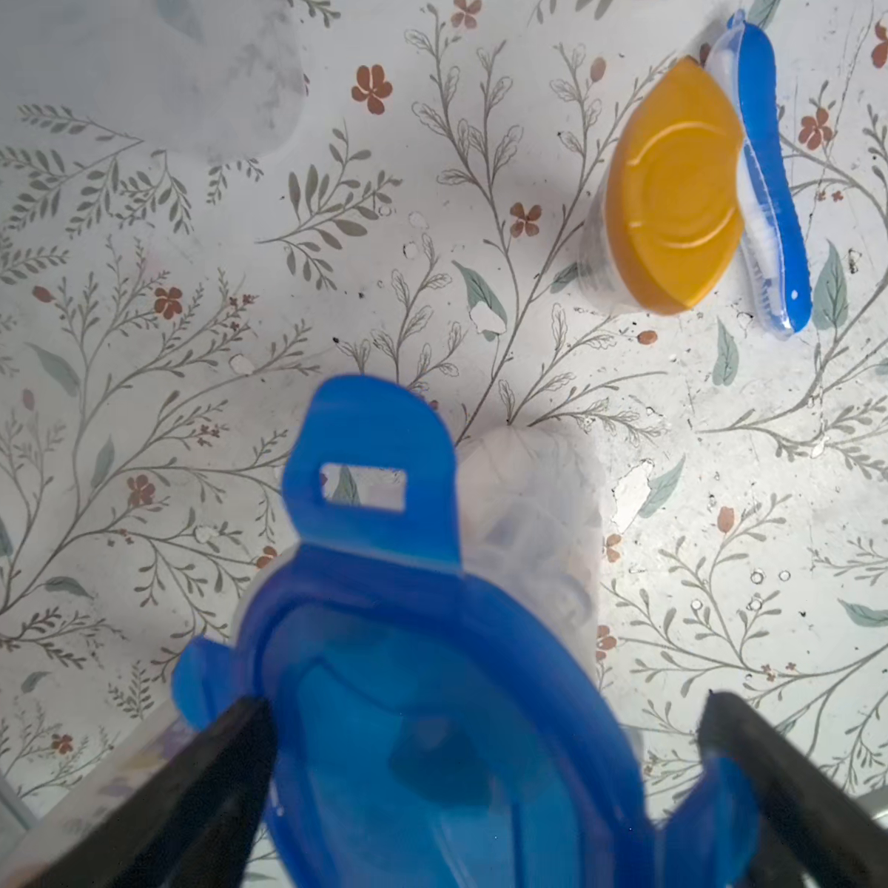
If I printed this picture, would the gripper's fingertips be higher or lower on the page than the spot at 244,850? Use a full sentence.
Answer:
In the picture, the gripper's fingertips appear higher than the spot at 244,850.
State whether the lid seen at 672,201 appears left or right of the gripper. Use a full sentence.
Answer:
To line up with the lid seen at 672,201, the gripper must shift right.
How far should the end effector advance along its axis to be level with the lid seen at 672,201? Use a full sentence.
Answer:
Looking down the gripper's axis, the fingertips are behind the lid seen at 672,201 by 4.9 centimetres.
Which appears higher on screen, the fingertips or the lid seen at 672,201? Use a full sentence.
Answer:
In the frame, the lid seen at 672,201 appears higher than the fingertips.
